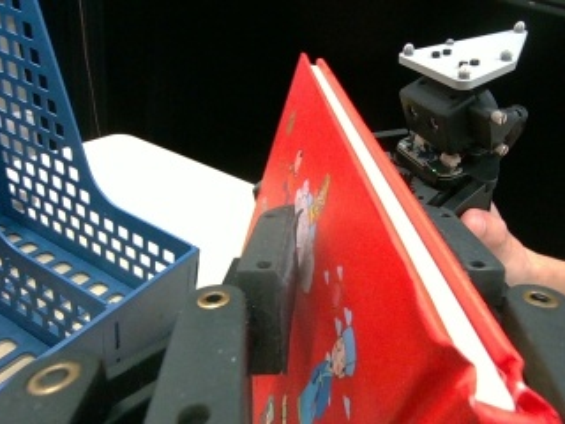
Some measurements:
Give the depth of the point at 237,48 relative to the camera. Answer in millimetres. I'd estimate 1292 mm.
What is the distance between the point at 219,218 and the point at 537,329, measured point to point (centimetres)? Roughly 48.0 cm in a straight line.
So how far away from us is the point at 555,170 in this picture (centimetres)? 95.0 cm or so.
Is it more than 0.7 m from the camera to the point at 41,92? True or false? False
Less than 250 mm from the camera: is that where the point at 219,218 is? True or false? False
